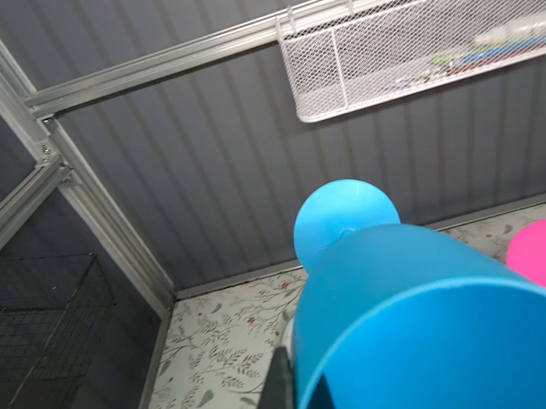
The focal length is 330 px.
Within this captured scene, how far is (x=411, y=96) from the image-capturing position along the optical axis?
1.836 feet

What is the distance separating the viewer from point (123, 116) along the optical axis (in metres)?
0.580

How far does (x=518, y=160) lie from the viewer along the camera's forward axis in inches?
25.03

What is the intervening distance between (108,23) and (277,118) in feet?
0.950

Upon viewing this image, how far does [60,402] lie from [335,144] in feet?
1.655

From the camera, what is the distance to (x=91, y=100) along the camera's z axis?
1.846 ft

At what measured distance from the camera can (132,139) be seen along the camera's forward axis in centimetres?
60.6

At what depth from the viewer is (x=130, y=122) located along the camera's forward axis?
1.920 feet

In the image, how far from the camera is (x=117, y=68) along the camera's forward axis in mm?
518

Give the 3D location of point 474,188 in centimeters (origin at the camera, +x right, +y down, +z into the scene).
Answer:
(42.7, -3.3, 67.6)

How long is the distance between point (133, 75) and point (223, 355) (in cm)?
48.8

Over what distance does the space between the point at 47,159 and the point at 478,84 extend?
74.4cm

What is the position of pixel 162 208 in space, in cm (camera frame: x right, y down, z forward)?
(-22.3, 0.5, 69.9)

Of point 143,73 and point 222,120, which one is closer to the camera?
point 143,73

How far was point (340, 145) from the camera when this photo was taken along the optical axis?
615mm

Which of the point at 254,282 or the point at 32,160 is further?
the point at 254,282

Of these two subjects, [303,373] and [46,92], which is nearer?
[303,373]

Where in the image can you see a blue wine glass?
(434, 341)
